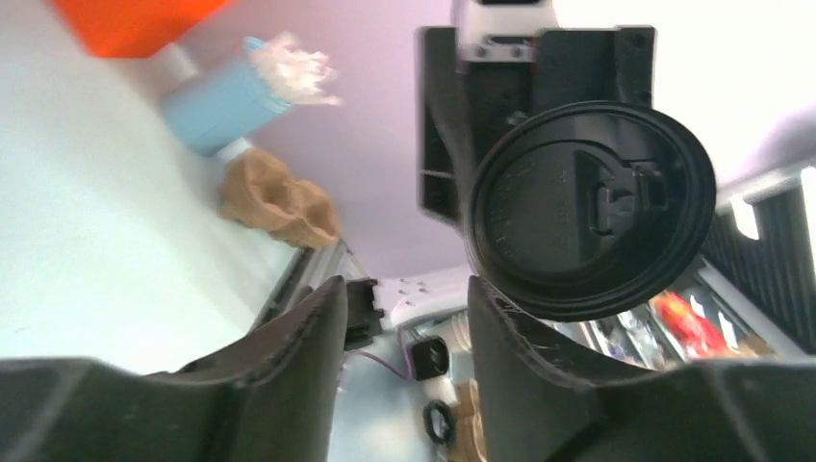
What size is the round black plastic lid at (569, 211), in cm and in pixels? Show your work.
Real size ~ 8.8 cm
Edge pixels: (467, 211), (713, 211)
Apparent size = 713 - 467 = 246 px
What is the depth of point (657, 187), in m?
0.155
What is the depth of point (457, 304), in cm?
58.1
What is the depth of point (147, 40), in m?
0.546
